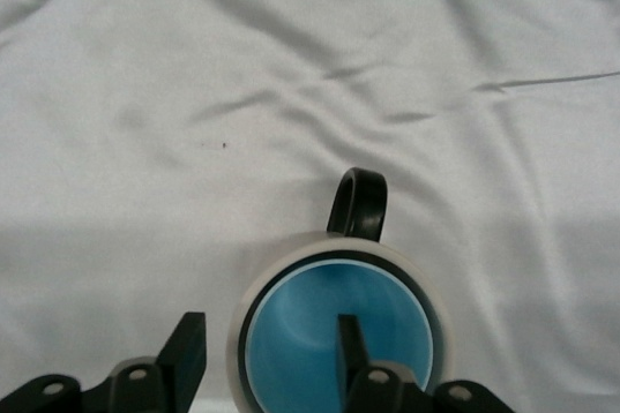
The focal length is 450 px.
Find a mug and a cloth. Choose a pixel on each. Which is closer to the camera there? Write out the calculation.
Mug: pixel (285, 372), depth: about 20.1 cm
Cloth: pixel (162, 76), depth: about 26.4 cm
Compare the depths: 20.1 < 26.4
Closer: mug
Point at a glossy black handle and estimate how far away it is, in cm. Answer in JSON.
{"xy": [359, 203], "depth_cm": 20.0}
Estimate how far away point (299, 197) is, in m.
0.27
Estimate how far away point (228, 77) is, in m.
0.27
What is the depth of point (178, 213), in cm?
26.4
